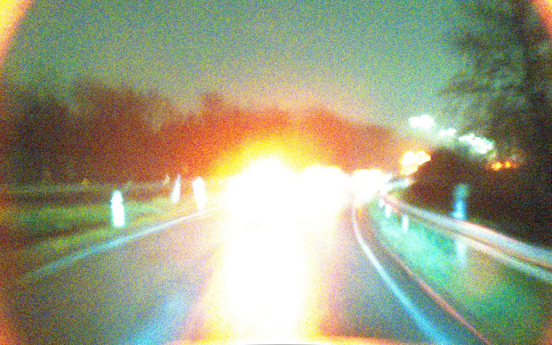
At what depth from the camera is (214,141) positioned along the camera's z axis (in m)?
74.2

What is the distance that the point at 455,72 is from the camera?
34.4 metres

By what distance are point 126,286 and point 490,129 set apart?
8837mm

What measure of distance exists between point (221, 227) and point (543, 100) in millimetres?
7714

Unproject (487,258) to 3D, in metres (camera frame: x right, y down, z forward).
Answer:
(3.16, 1.29, 7.08)

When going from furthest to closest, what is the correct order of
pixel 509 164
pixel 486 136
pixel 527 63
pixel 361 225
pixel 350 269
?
1. pixel 527 63
2. pixel 361 225
3. pixel 486 136
4. pixel 509 164
5. pixel 350 269

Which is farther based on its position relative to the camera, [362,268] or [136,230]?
[136,230]

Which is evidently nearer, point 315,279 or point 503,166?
point 315,279

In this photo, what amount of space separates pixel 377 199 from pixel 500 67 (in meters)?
14.0

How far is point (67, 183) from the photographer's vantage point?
25948 millimetres

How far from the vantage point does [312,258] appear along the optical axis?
808cm

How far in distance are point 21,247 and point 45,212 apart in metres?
7.03

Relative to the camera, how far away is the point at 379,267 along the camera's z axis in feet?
24.4

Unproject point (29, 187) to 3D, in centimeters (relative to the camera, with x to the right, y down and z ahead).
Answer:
(-1317, 87, 2436)

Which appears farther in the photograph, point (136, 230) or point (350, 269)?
point (136, 230)

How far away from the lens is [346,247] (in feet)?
30.1

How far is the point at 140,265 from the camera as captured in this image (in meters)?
7.36

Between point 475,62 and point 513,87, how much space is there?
12.4ft

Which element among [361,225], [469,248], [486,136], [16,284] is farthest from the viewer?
[361,225]

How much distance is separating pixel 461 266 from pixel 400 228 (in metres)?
4.42

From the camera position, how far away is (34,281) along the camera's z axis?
6.34 metres

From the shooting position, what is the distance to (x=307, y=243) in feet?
31.4

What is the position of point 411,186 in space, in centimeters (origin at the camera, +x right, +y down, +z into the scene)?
(630, 78, 2230)
